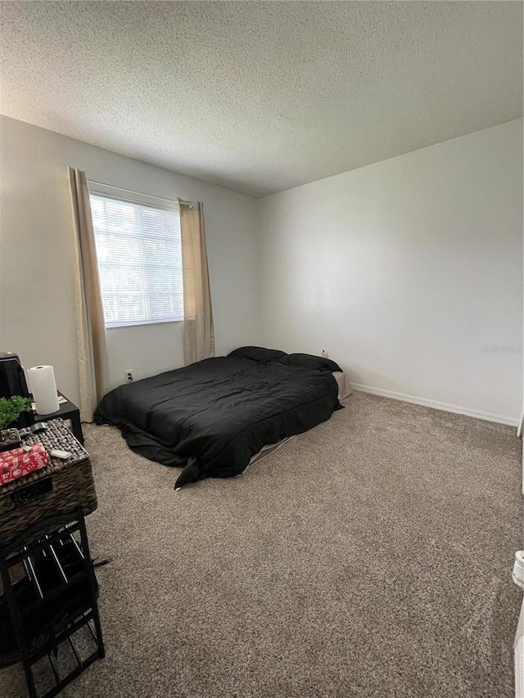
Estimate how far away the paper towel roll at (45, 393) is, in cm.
189.4
